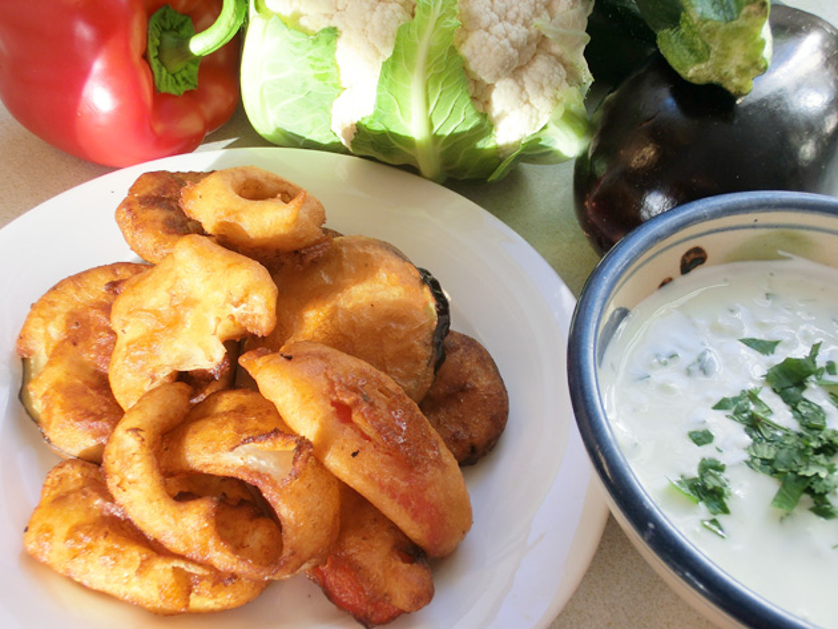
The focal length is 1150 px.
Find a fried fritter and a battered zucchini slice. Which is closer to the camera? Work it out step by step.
Fried fritter: at (120, 549), depth ≈ 39.4 cm
Battered zucchini slice: at (73, 361), depth ≈ 44.7 cm
Comparison: 39.4 < 44.7
Answer: fried fritter
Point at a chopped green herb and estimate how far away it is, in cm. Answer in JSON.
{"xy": [706, 486], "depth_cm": 37.2}
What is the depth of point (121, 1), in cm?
56.5
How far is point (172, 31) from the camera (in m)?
0.60
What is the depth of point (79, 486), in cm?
41.1
